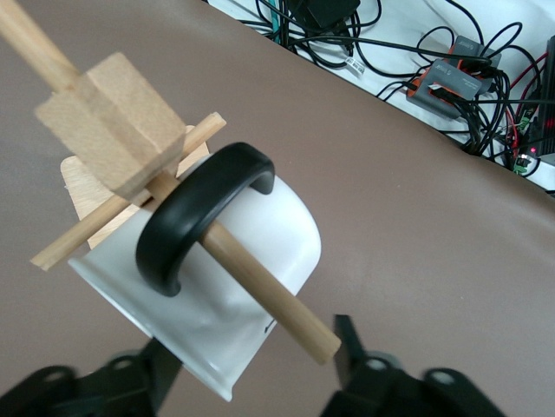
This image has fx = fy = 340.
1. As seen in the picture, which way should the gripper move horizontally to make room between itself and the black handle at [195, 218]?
right
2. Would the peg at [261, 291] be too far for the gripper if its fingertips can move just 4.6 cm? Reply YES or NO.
YES
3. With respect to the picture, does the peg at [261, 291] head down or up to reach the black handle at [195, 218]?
up
